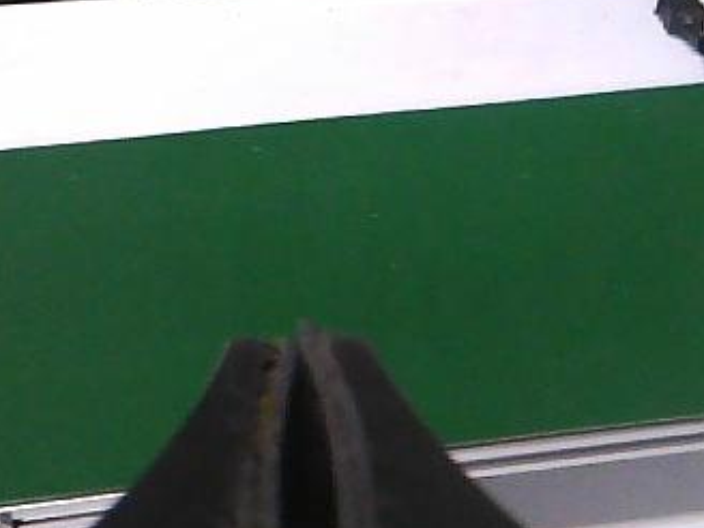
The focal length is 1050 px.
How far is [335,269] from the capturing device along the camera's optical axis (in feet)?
1.245

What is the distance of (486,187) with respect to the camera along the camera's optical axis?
40.6 centimetres

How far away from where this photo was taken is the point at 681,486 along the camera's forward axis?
413 millimetres

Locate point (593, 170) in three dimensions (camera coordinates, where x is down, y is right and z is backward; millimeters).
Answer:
(-37, 94, -414)

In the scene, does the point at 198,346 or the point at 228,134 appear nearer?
the point at 198,346

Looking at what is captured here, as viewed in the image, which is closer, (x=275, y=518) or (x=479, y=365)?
(x=275, y=518)

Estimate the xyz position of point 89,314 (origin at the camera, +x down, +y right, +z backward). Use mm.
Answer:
(17, -91, -362)

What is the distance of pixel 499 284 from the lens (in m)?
0.378

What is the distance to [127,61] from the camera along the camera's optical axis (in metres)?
0.540

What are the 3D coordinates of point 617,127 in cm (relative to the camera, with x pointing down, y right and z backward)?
(-5.5, 10.7, -42.9)

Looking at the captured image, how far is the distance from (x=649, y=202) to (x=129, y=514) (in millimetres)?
353

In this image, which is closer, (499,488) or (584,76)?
(499,488)

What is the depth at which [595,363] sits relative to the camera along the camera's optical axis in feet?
1.183

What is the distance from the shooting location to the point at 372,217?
0.394 metres

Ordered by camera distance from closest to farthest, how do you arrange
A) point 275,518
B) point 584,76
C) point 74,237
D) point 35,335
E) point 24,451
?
point 275,518
point 24,451
point 35,335
point 74,237
point 584,76

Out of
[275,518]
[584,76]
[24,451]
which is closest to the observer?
[275,518]

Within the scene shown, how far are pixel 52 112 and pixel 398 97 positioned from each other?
0.174m

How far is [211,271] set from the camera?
1.233 feet

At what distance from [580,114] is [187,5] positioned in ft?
0.802

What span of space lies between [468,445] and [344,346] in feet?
0.769

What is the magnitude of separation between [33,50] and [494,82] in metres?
0.243

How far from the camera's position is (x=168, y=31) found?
55.5cm

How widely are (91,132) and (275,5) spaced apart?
134 millimetres
